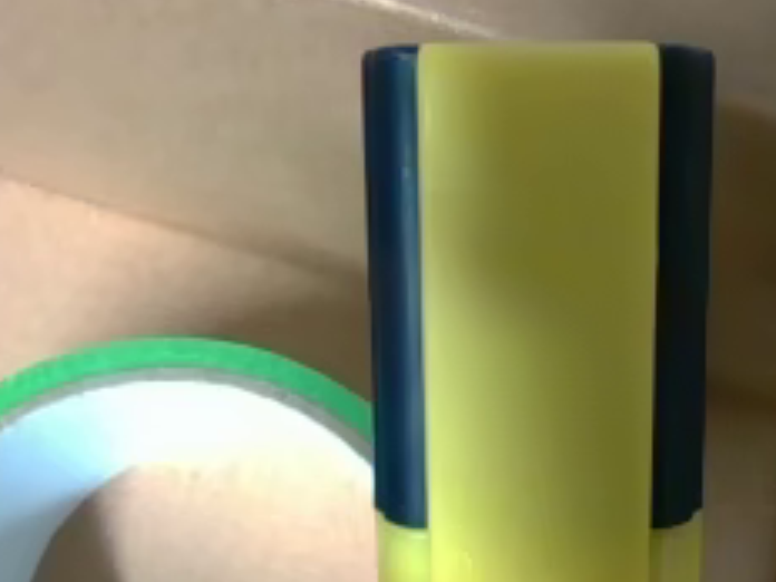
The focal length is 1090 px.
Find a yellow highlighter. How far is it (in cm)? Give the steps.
Position in the image: (533, 138)
Opposite edges: (379, 533), (697, 533)
Span in the image = 697 - 379 = 318 px
Actual span: about 2.3 cm
Distance = focal length * actual span / span in the image = 1090 * 2.3 / 318 = 7.9 cm
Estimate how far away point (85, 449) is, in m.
0.174
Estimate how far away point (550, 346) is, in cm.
7.5
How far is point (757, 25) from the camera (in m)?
0.112
